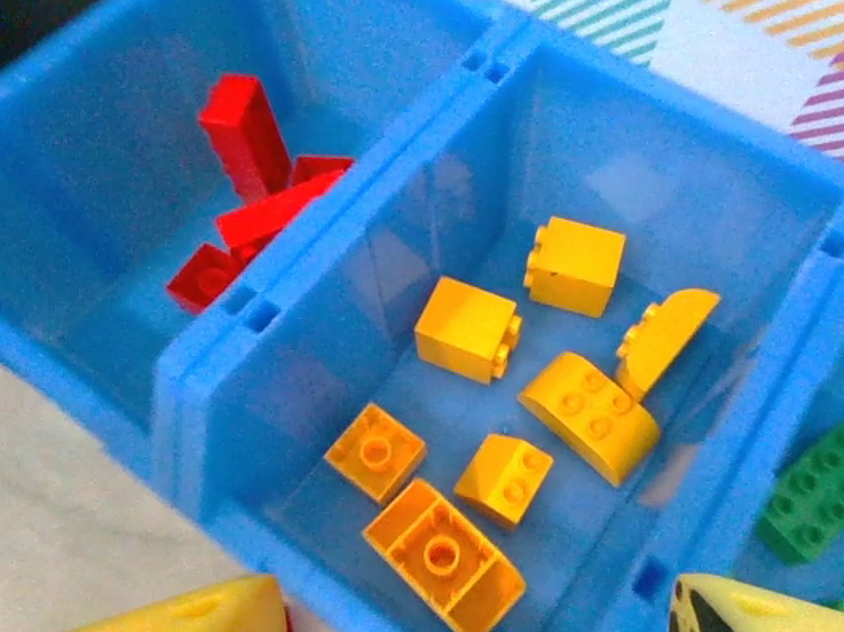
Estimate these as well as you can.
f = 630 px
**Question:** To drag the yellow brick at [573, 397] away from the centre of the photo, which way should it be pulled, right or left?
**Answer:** Right

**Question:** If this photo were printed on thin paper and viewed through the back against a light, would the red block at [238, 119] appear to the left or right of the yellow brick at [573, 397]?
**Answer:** Right

